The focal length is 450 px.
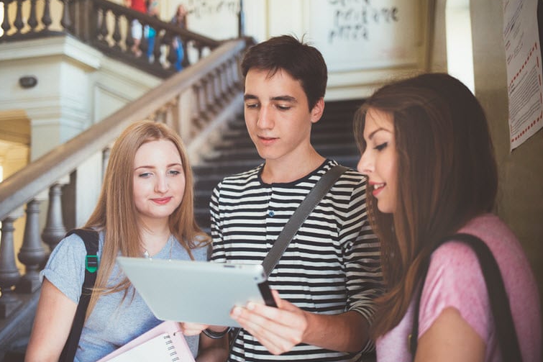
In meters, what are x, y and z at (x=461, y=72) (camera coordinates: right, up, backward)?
(1.04, 0.60, -2.49)

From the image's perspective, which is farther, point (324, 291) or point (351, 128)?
point (351, 128)

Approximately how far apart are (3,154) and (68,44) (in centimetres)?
224

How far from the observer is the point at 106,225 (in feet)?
4.53

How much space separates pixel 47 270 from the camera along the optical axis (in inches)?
50.8

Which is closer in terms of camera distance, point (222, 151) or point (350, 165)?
point (350, 165)

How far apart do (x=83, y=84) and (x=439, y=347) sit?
4888 millimetres

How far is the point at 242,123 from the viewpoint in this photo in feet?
16.3

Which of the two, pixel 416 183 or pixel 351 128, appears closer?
pixel 416 183

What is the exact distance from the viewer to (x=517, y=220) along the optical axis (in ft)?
3.67

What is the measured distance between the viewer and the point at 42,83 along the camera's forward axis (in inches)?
158

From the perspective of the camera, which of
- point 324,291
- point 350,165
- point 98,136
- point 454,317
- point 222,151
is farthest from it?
point 222,151

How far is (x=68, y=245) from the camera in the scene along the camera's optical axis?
1.32 metres

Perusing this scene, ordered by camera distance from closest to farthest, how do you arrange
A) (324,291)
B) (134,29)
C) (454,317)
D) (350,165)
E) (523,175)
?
(454,317)
(523,175)
(324,291)
(350,165)
(134,29)

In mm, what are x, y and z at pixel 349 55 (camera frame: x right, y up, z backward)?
(1155, 1862, -6744)

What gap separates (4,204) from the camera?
2.06m

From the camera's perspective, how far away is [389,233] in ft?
3.00

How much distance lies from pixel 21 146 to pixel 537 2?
3277mm

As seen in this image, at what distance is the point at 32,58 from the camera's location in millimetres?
3741

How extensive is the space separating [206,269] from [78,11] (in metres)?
5.35

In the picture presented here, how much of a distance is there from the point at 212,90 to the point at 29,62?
68.4 inches

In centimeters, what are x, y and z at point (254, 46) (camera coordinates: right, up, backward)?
(-5, 37, -125)

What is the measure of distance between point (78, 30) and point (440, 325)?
18.0 ft
